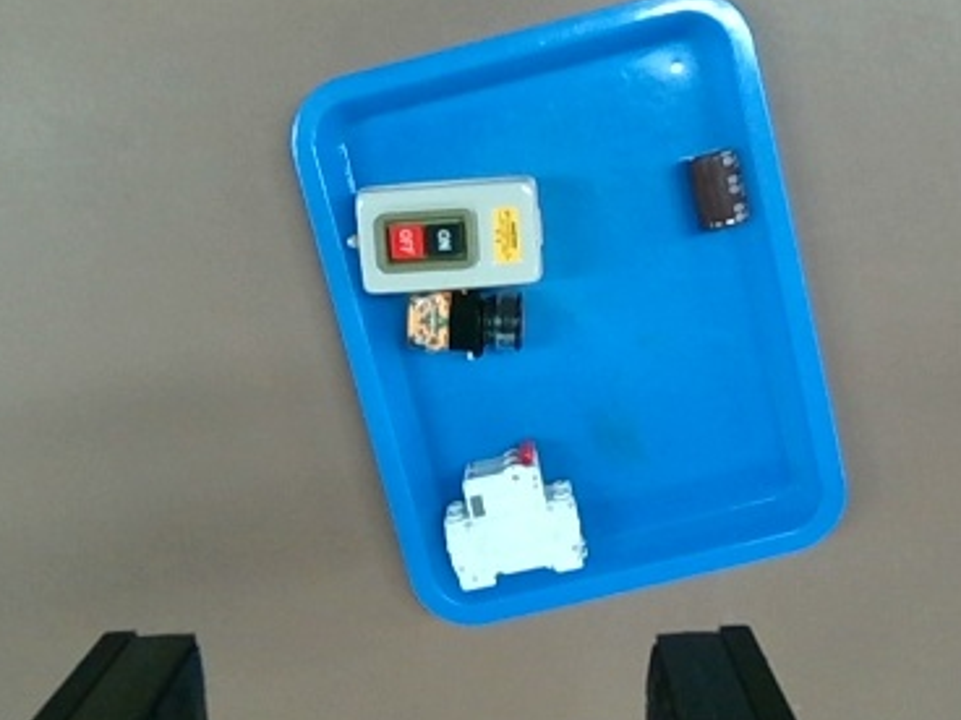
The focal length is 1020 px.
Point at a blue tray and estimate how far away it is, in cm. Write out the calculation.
Location: (667, 382)
Edge pixels: (507, 34), (645, 585)
Size in pixels = √((645 - 507)² + (585 - 34)²) = 568 px
True size ≈ 33.0 cm
Distance = focal length · true size / size in pixels = 1020 · 33.0 / 568 = 59.3 cm
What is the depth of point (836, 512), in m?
0.59
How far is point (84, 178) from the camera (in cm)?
60.1
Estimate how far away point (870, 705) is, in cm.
64.4
